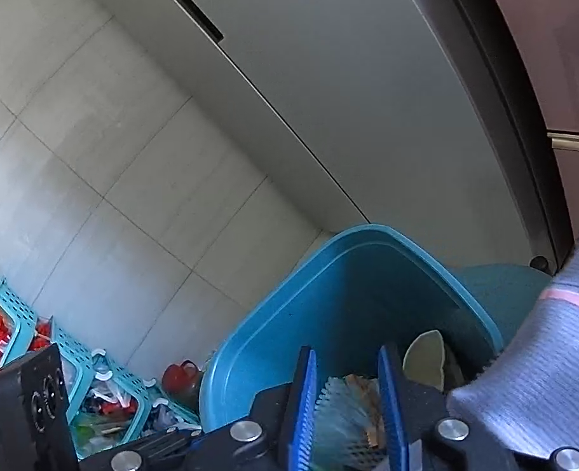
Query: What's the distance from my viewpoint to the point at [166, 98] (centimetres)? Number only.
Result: 118
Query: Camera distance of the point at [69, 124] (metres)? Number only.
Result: 1.06
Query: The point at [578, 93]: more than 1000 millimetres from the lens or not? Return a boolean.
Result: false
